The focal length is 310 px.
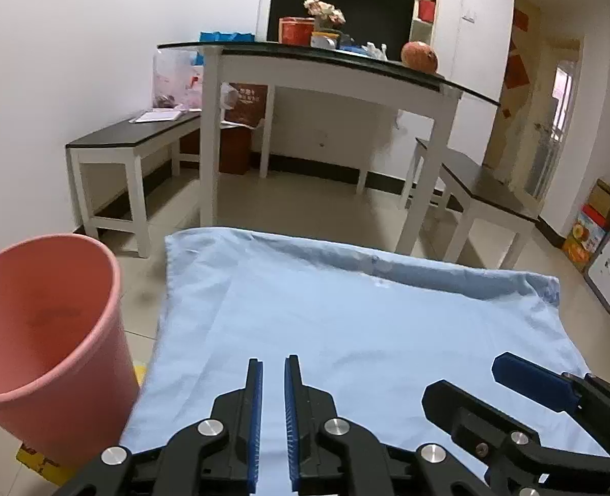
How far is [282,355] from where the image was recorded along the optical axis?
24.7cm

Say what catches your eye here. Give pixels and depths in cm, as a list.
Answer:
- pink bin [32,338]: 28.0 cm

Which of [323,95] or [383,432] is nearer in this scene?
[383,432]

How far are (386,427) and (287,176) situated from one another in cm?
182.4

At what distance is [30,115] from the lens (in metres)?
0.610

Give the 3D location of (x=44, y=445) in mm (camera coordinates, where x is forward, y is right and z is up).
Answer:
(165, -233, -171)

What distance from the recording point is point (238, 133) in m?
1.716

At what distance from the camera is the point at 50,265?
281 mm

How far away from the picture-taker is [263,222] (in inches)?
55.86

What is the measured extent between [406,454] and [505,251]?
206.6cm

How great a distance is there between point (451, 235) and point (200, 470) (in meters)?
1.870

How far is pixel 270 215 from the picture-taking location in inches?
58.65

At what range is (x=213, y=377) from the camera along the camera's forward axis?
0.212 metres

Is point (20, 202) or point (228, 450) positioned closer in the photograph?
point (228, 450)

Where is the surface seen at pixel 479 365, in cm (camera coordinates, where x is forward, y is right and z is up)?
(26.7, 18.1, -11.2)

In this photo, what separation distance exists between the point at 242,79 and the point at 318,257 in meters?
0.569

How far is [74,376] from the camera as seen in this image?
0.160 m

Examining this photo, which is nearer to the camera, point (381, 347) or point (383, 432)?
point (383, 432)
